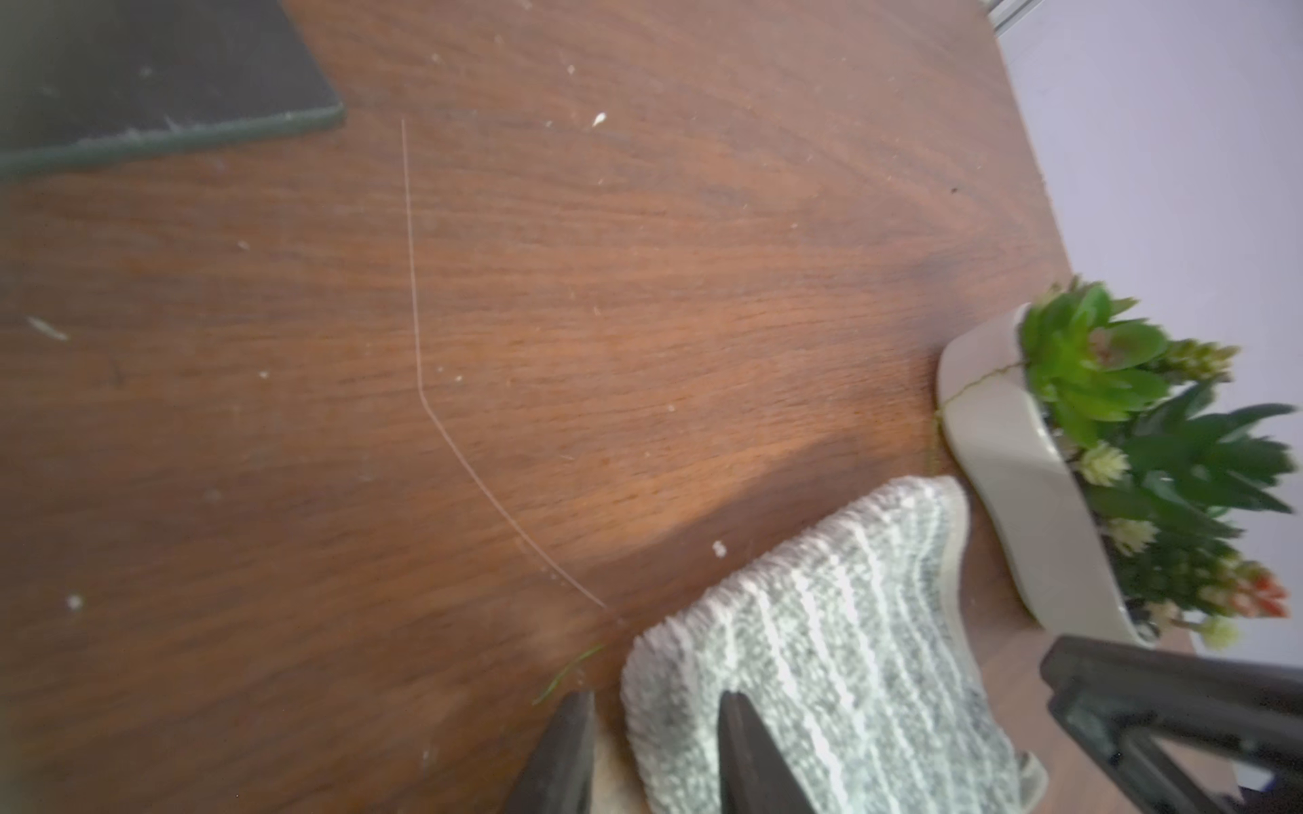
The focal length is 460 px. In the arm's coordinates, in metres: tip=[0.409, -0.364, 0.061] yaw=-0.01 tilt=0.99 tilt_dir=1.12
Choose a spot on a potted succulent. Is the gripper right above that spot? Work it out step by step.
Potted succulent: at (1110, 473)
Going straight down, the gripper lands at: (583, 671)
Offset right in the picture: about 0.195 m
Offset up in the picture: about 0.062 m
Picture right, in the arm's axes = (cos(yaw), sin(yaw)) = (cos(-0.01), sin(-0.01)) = (1.000, -0.010)
Picture up, in the arm's axes = (-sin(yaw), cos(yaw)) = (0.010, 1.000)
Move = offset right * picture right + offset up * picture up = 0.195 * (1.000, -0.010) + 0.062 * (0.010, 1.000) = (0.196, 0.060) m
Target = tip + move = (0.409, -0.364) + (0.196, 0.060) = (0.605, -0.304) m
Length of the move = sqrt(0.196^2 + 0.060^2) = 0.205 m
Lined up (within 0.02 m)? 0.205 >= 0.02, so no
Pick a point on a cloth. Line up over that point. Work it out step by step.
Cloth: at (830, 631)
Going straight down, the gripper lands at: (583, 671)
Offset right in the picture: about 0.067 m
Offset up in the picture: about 0.008 m
Picture right, in the arm's axes = (cos(yaw), sin(yaw)) = (cos(-0.01), sin(-0.01)) = (1.000, -0.010)
Picture up, in the arm's axes = (-sin(yaw), cos(yaw)) = (0.010, 1.000)
Move = offset right * picture right + offset up * picture up = 0.067 * (1.000, -0.010) + 0.008 * (0.010, 1.000) = (0.067, 0.007) m
Target = tip + move = (0.409, -0.364) + (0.067, 0.007) = (0.476, -0.357) m
Length of the move = sqrt(0.067^2 + 0.007^2) = 0.067 m
Lined up to begin with (within 0.02 m)? 0.067 >= 0.02, so no
